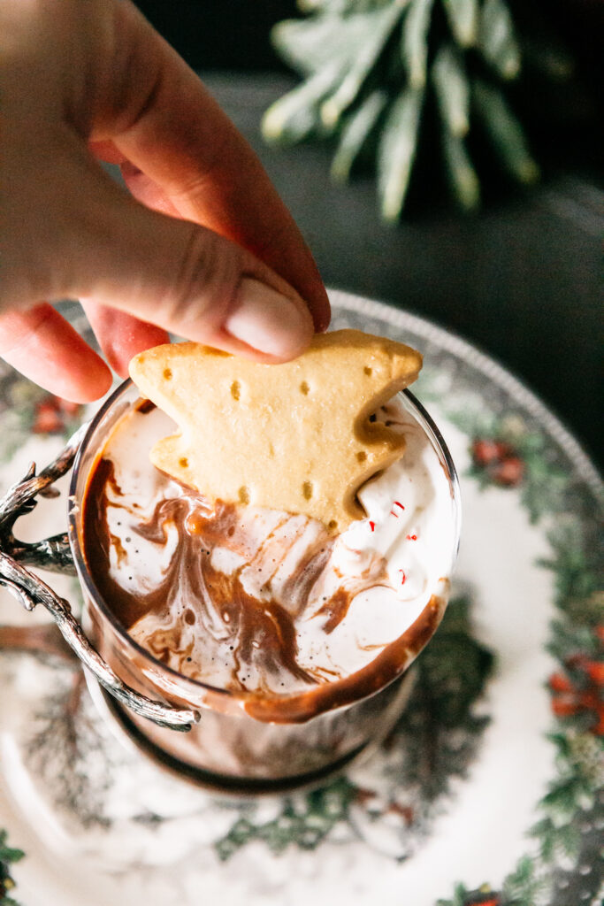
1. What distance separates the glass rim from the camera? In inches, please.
10.2 in
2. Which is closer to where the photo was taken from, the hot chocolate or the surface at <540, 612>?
the hot chocolate
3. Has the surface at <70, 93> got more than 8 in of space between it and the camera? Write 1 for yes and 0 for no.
1
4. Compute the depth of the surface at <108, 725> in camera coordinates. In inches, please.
12.2 in
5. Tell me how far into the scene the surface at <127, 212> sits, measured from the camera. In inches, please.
9.5 in
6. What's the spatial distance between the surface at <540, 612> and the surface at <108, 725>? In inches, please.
4.5 in
